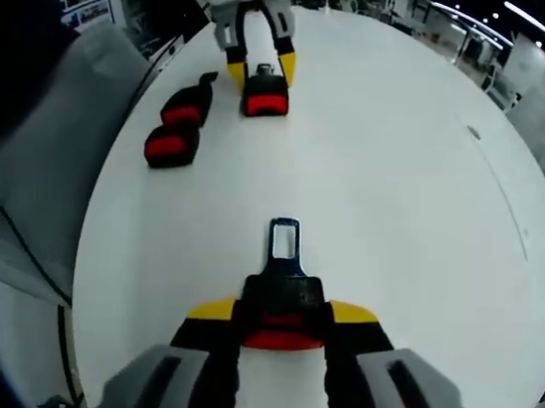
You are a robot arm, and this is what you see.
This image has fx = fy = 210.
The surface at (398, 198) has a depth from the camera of 175 millimetres.
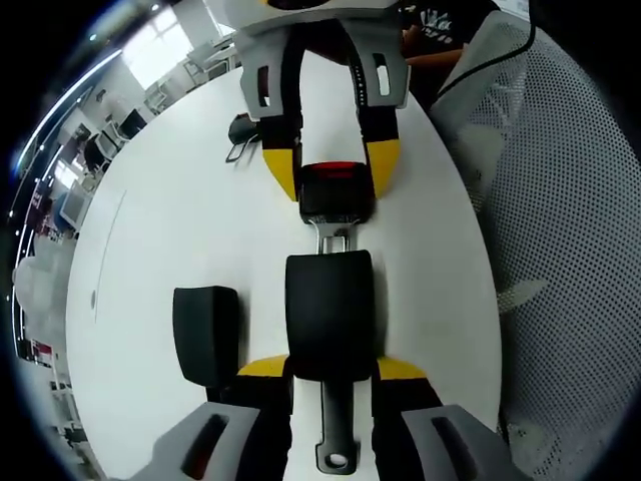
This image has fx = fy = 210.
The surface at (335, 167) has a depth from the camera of 145 millimetres.
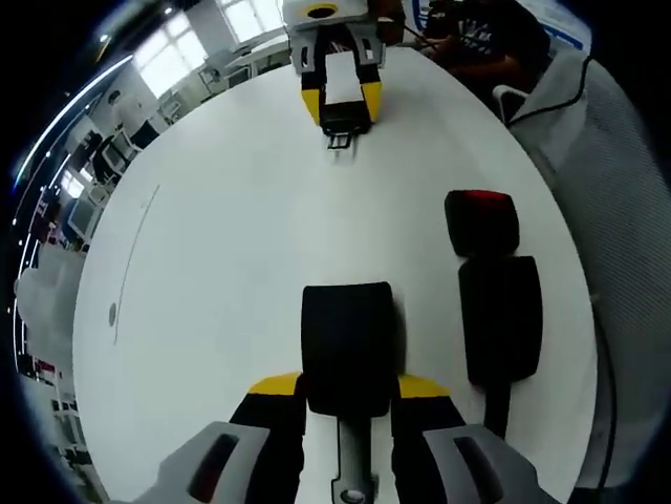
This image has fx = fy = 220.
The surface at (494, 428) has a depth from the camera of 90 millimetres.
